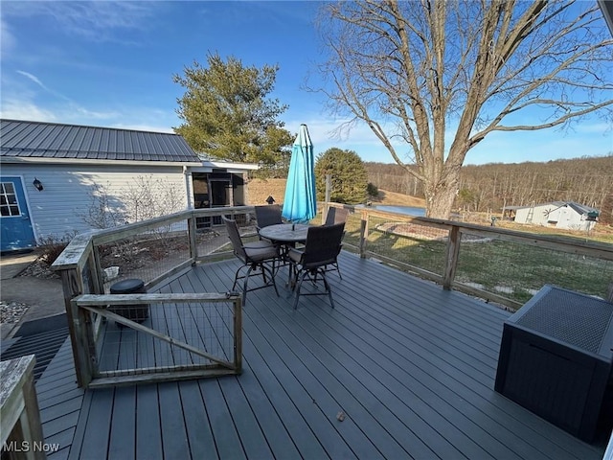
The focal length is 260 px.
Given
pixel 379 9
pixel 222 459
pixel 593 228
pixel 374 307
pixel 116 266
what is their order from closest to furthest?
pixel 222 459 → pixel 374 307 → pixel 116 266 → pixel 379 9 → pixel 593 228

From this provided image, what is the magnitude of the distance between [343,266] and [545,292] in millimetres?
2651

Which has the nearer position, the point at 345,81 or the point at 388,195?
the point at 345,81

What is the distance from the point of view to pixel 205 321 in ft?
9.03

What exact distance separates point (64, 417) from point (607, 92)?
1131 centimetres

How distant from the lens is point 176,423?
5.30 feet

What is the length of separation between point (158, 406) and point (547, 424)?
250cm

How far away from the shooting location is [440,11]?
7305mm

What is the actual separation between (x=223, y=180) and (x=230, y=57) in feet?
18.1

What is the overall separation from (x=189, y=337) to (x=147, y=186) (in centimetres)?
786

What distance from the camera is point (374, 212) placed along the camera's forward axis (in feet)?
15.3

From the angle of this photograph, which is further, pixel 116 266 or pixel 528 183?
pixel 528 183

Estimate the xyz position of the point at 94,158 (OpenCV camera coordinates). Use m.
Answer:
(-6.27, -2.11, 7.83)

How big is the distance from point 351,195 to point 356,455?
61.5 ft

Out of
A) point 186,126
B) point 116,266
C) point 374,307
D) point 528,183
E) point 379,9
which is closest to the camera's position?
point 374,307

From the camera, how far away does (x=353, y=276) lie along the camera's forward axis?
411cm

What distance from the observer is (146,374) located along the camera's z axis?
1.92m

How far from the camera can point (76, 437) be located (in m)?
1.50

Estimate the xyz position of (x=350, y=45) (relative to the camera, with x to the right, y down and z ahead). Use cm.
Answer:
(134, -566, 812)

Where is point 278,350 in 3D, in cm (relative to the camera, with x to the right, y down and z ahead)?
(-25, 106, 234)

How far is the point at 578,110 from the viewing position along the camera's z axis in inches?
276

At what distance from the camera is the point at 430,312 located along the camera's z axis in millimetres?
3047

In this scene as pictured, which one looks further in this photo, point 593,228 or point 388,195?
point 388,195
